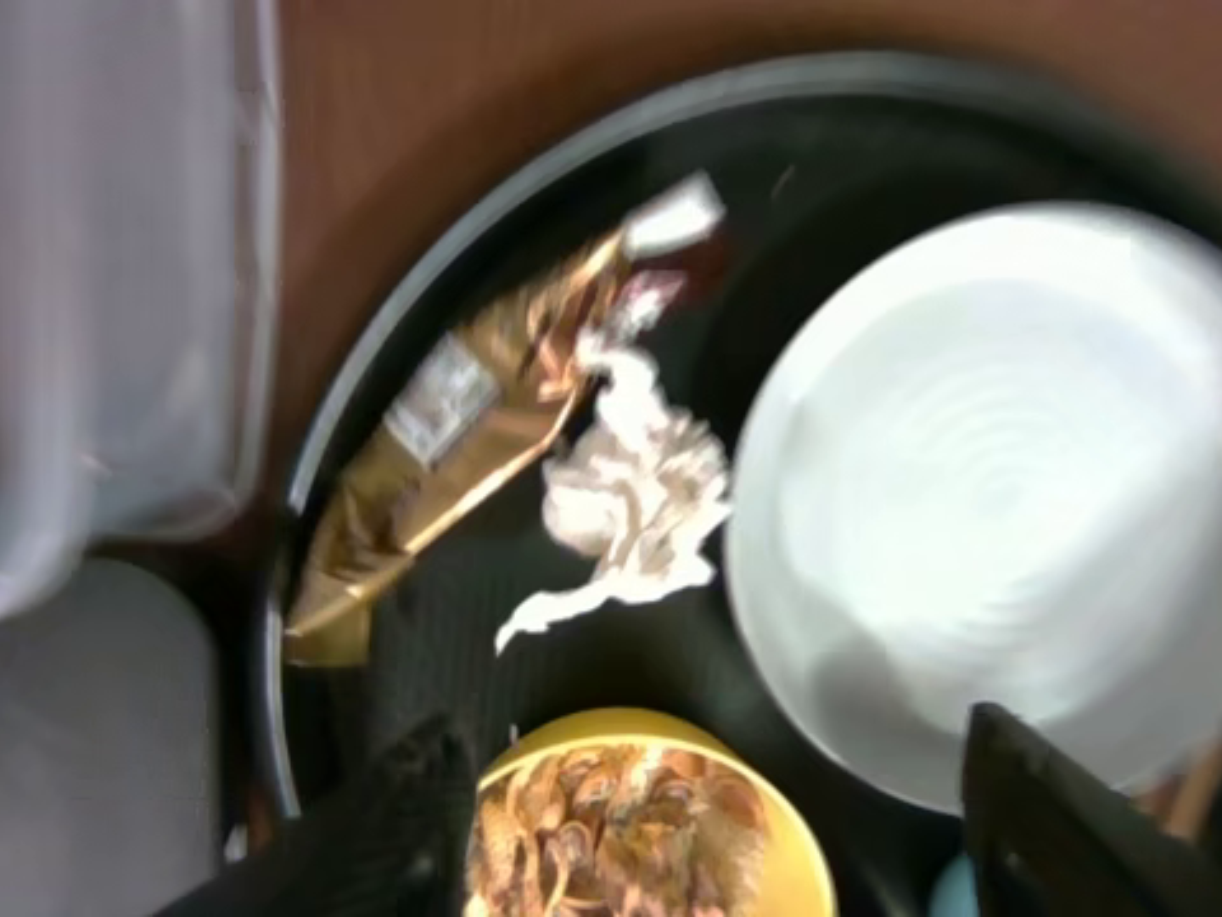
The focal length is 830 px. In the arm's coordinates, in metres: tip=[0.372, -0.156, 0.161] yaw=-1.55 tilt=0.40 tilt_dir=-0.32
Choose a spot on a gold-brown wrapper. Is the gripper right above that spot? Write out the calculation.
Gold-brown wrapper: pixel (464, 439)
Where the gripper would land: (653, 545)
Offset right in the image ≈ -0.050 m
Offset up in the image ≈ 0.028 m
Image right, in the arm's axes = (cos(yaw), sin(yaw)) = (cos(-1.55), sin(-1.55)) = (0.021, -1.000)
Image up, in the arm's axes = (-sin(yaw), cos(yaw)) = (1.000, 0.021)
Move = offset right × image right + offset up × image up = -0.050 × (0.021, -1.000) + 0.028 × (1.000, 0.021) = (0.027, 0.051) m
New position = tip + move = (0.372, -0.156) + (0.027, 0.051) = (0.399, -0.105) m
Length of the move = √(0.027² + 0.051²) = 0.058 m
Lined up (within 0.02 m)? 0.058 ≥ 0.02, so no
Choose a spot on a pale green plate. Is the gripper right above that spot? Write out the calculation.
Pale green plate: pixel (1029, 497)
Where the gripper would land: (653, 545)
Offset right in the image ≈ 0.123 m
Offset up in the image ≈ 0.008 m
Image right, in the arm's axes = (cos(yaw), sin(yaw)) = (cos(-1.55), sin(-1.55)) = (0.021, -1.000)
Image up, in the arm's axes = (-sin(yaw), cos(yaw)) = (1.000, 0.021)
Move = offset right × image right + offset up × image up = 0.123 × (0.021, -1.000) + 0.008 × (1.000, 0.021) = (0.011, -0.123) m
New position = tip + move = (0.372, -0.156) + (0.011, -0.123) = (0.383, -0.279) m
Length of the move = √(0.011² + (-0.123)²) = 0.123 m
Lined up (within 0.02 m)? 0.123 ≥ 0.02, so no
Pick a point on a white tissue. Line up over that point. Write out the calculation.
White tissue: pixel (635, 497)
Where the gripper would land: (653, 545)
Offset right in the image ≈ -0.005 m
Offset up in the image ≈ 0.013 m
Image right, in the arm's axes = (cos(yaw), sin(yaw)) = (cos(-1.55), sin(-1.55)) = (0.021, -1.000)
Image up, in the arm's axes = (-sin(yaw), cos(yaw)) = (1.000, 0.021)
Move = offset right × image right + offset up × image up = -0.005 × (0.021, -1.000) + 0.013 × (1.000, 0.021) = (0.013, 0.005) m
New position = tip + move = (0.372, -0.156) + (0.013, 0.005) = (0.385, -0.151) m
Length of the move = √(0.013² + 0.005²) = 0.014 m
Lined up already (within 0.02 m)? 0.014 < 0.02, so yes
